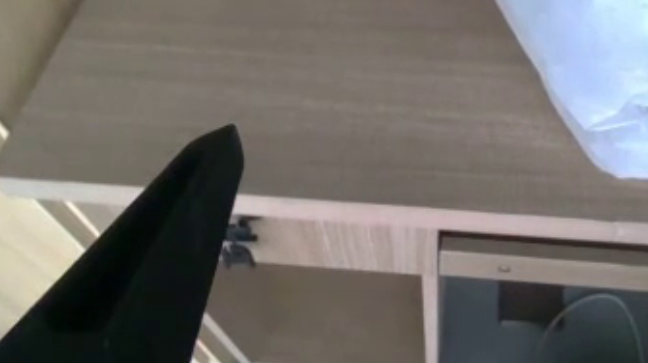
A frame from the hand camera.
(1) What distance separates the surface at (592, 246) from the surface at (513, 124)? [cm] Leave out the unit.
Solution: 12.7
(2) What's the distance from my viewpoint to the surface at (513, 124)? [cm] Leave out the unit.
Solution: 45.7
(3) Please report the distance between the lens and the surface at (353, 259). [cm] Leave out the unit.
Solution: 55.2
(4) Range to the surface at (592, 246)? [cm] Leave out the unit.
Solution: 49.3
